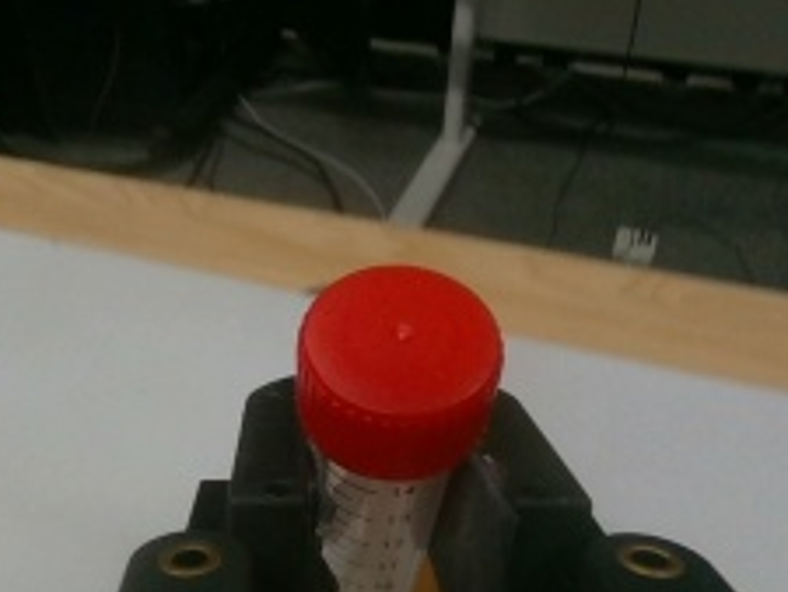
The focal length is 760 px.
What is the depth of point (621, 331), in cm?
36.4
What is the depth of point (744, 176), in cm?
157.9
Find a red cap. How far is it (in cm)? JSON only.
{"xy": [401, 341], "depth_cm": 7.8}
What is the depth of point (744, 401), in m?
0.304
